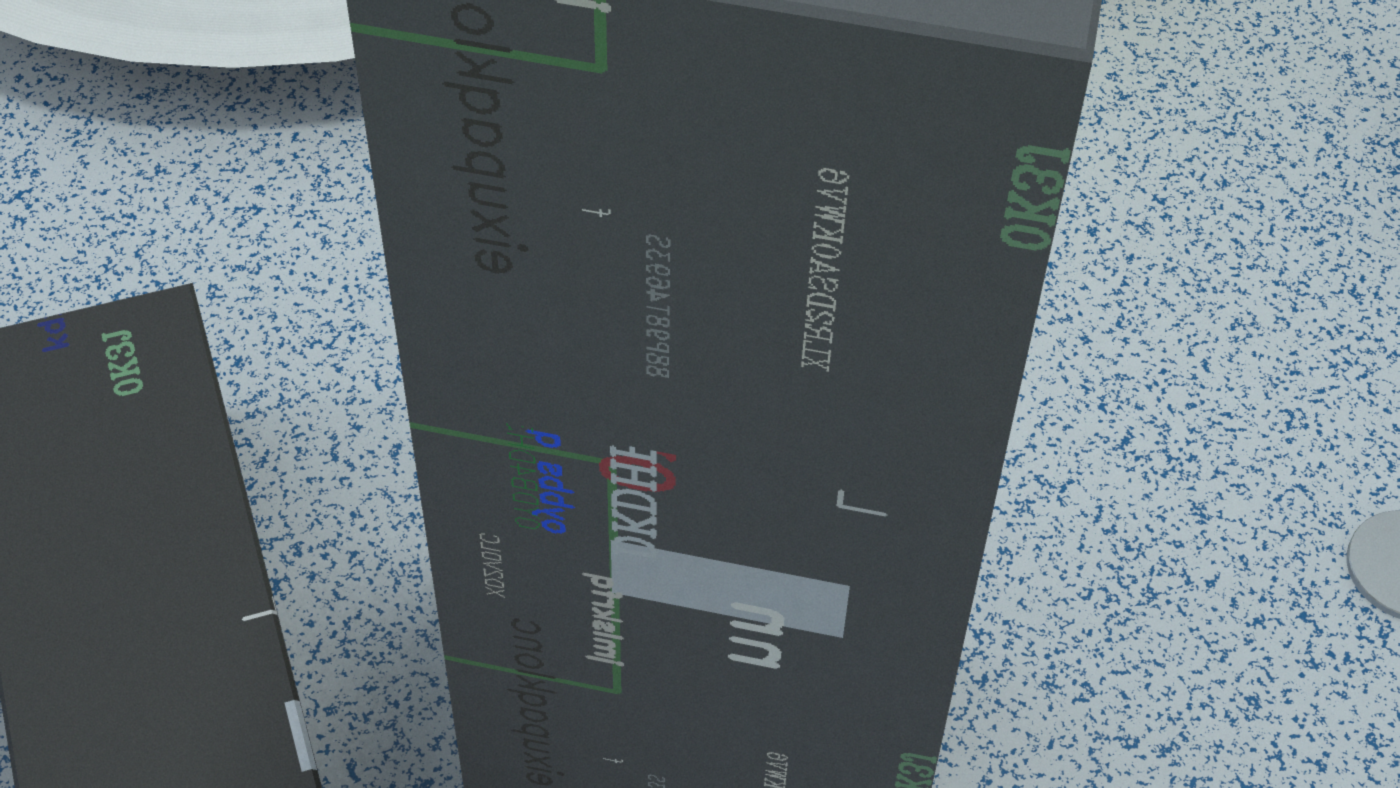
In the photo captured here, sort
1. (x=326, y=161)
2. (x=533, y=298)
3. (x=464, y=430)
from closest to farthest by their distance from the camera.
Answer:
(x=533, y=298) < (x=464, y=430) < (x=326, y=161)

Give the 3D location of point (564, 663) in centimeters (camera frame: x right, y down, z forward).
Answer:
(-1.9, 3.8, 30.5)

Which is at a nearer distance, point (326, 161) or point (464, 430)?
point (464, 430)

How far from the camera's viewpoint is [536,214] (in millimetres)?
231

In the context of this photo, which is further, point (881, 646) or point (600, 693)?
point (600, 693)

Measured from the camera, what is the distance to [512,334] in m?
0.248

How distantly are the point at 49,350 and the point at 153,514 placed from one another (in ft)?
0.140

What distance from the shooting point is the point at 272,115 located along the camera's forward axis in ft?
1.587

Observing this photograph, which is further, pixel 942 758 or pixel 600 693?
pixel 942 758

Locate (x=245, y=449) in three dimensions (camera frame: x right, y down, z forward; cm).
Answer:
(-8.9, 1.1, 42.8)

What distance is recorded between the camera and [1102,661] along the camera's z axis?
0.403 metres

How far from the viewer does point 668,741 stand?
0.317 m

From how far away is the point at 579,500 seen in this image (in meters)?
0.272

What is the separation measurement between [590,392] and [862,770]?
87mm

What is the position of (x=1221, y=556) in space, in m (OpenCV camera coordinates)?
(0.100, 0.031, 0.417)

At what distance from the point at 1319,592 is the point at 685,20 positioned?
0.822 feet

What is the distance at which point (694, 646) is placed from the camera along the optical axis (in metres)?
0.294

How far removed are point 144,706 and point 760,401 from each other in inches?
5.80

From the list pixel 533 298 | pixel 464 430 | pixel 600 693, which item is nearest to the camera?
pixel 533 298

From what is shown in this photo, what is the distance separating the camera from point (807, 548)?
27.0 centimetres

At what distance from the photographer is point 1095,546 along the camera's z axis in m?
0.418

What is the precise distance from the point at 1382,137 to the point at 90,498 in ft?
0.952
